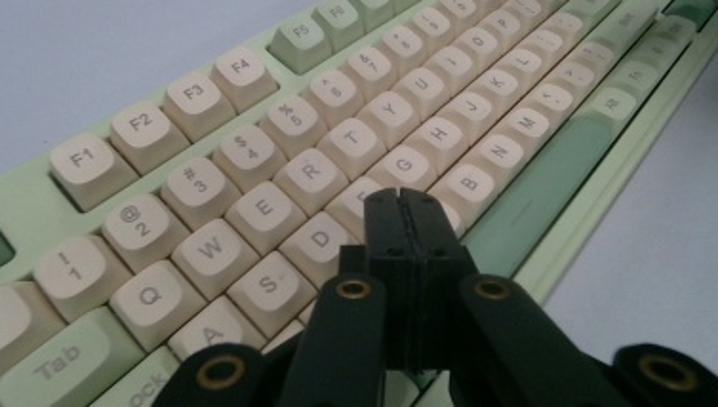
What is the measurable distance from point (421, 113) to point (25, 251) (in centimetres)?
12.9

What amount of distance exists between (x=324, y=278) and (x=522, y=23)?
14.6 cm

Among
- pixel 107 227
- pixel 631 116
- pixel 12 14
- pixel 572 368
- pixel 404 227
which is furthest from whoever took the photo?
pixel 12 14

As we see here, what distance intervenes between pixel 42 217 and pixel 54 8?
15.6 cm

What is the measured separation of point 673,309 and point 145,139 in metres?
0.19

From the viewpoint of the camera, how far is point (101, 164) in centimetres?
11.8

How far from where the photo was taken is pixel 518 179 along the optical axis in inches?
5.58

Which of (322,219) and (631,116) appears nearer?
(322,219)

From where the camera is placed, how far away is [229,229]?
11.7 centimetres

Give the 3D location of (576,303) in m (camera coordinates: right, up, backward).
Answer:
(0.076, -0.035, -0.145)

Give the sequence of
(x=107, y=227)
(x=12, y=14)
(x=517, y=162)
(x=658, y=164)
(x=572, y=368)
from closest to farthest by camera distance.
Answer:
(x=572, y=368) → (x=107, y=227) → (x=517, y=162) → (x=658, y=164) → (x=12, y=14)

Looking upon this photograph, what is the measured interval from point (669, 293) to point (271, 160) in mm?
149

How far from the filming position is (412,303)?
2.93 inches

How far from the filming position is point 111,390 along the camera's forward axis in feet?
0.31

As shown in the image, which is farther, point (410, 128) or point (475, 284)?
point (410, 128)

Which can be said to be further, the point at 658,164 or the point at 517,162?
the point at 658,164

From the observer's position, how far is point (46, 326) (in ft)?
0.33

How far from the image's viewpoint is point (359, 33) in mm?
167

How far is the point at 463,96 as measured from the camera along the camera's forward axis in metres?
0.15

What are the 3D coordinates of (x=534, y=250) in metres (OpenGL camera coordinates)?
(0.055, -0.015, -0.129)

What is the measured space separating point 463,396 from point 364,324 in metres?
0.02

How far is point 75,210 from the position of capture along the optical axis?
0.12 metres

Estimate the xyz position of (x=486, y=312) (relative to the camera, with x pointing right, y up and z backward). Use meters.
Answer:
(0.019, -0.016, -0.062)
